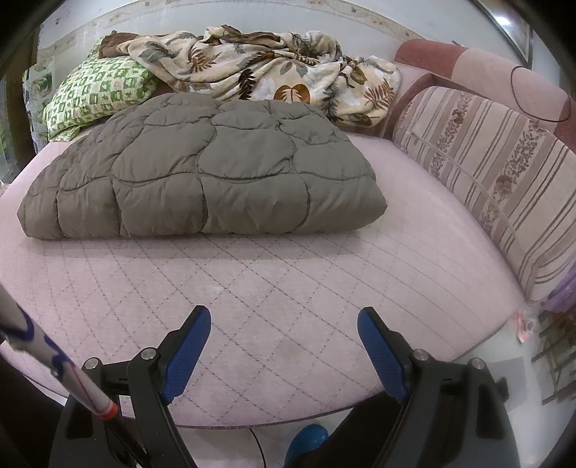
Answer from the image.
Prompt: How far apart, point to point, are the crumpled cream leaf-print blanket at pixel (266, 72) and the point at (313, 293), in centimetres?
Response: 67.1

Prompt: Could you check if the crumpled cream leaf-print blanket at pixel (266, 72) is closer to the camera than 100 centimeters?
Response: Yes.

Prompt: please estimate depth for the point at (243, 235)
Give it in centimetres.
Response: 25.6

Prompt: i need the depth for the point at (312, 326)
Give it in centimetres.
Response: 19.3

Prompt: For this image, determine the depth of the point at (188, 214). Give it in centimetres.
Response: 19.5

Prompt: Range to the point at (313, 293), in centimetres?
Response: 21.7

